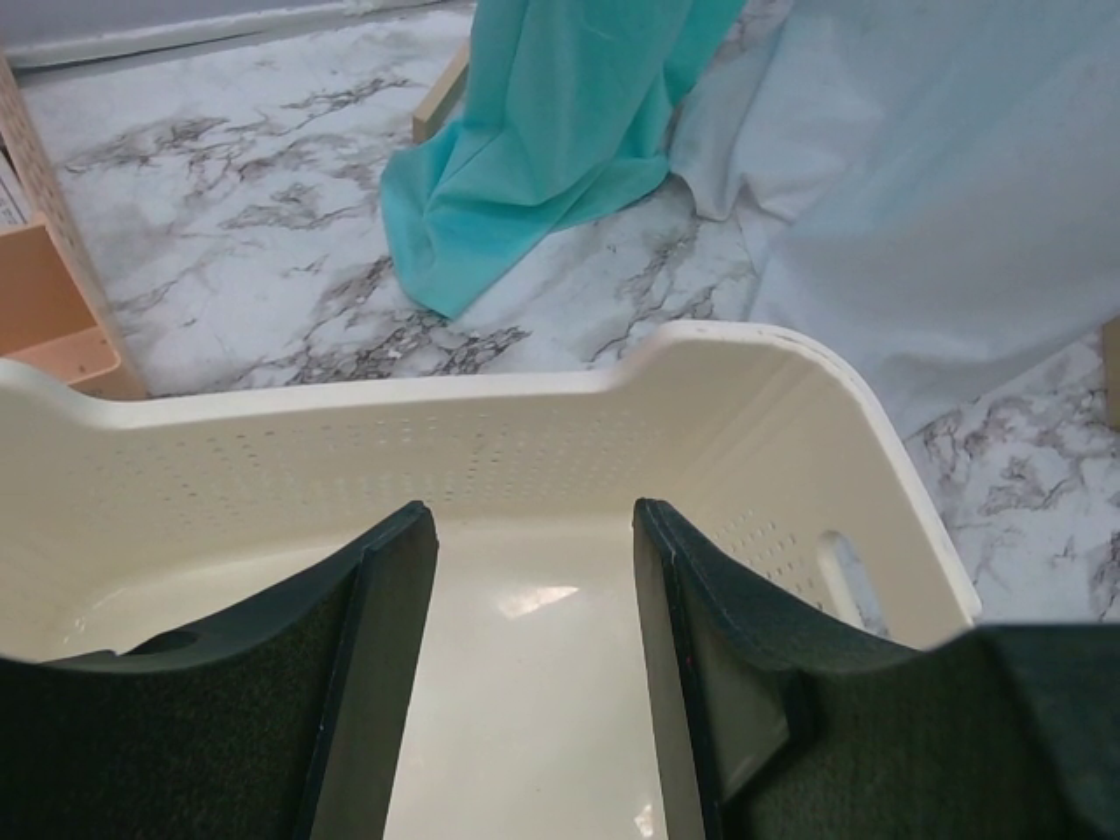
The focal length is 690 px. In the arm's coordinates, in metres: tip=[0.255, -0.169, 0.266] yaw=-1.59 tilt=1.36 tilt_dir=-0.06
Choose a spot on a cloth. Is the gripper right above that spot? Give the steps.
Cloth: at (578, 83)
Going straight down, the gripper lands at: (463, 677)
Error right in the picture ~ 0.042 m
Error up in the picture ~ 0.331 m
Picture right, in the arm's axes = (cos(yaw), sin(yaw)) = (cos(-1.59), sin(-1.59)) = (-0.019, -1.000)
Picture up, in the arm's axes = (-sin(yaw), cos(yaw)) = (1.000, -0.019)
Move = error right * picture right + error up * picture up = 0.042 * (-0.019, -1.000) + 0.331 * (1.000, -0.019) = (0.330, -0.048) m
Target = tip + move = (0.255, -0.169) + (0.330, -0.048) = (0.585, -0.217) m
Length of the move = sqrt(0.330**2 + (-0.048)**2) = 0.333 m
Lined up (within 0.02 m)? 0.333 >= 0.02, so no
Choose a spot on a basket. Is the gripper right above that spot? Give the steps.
Basket: at (149, 515)
Going straight down, the gripper lands at: (463, 677)
Error right in the picture ~ -0.142 m
Error up in the picture ~ 0.051 m
Picture right, in the arm's axes = (cos(yaw), sin(yaw)) = (cos(-1.59), sin(-1.59)) = (-0.019, -1.000)
Picture up, in the arm's axes = (-sin(yaw), cos(yaw)) = (1.000, -0.019)
Move = error right * picture right + error up * picture up = -0.142 * (-0.019, -1.000) + 0.051 * (1.000, -0.019) = (0.054, 0.141) m
Target = tip + move = (0.255, -0.169) + (0.054, 0.141) = (0.309, -0.028) m
Length of the move = sqrt(0.054**2 + 0.141**2) = 0.151 m
Lined up (within 0.02 m)? 0.151 >= 0.02, so no
